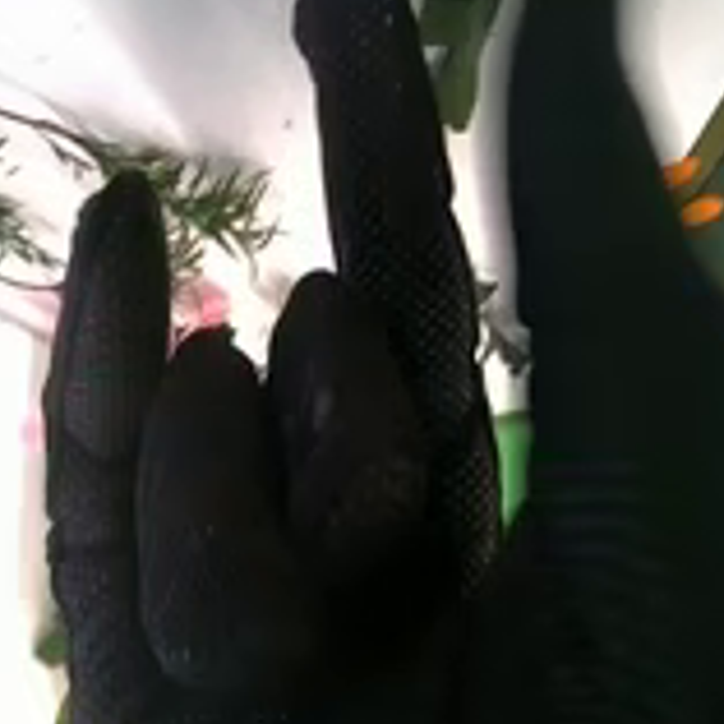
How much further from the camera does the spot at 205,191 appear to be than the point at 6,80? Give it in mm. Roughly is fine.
Depth difference is 35 millimetres.
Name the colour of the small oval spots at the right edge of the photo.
Bright orange
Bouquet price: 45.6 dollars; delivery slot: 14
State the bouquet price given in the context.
45.6 dollars
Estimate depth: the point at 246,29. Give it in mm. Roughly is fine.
Somewhere near 120 millimetres.
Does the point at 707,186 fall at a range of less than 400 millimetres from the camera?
yep
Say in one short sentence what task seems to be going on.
A dark robotic hand seems to be reaching over or handling plants on a pale surface.
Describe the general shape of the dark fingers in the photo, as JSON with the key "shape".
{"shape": "long with rounded tips"}
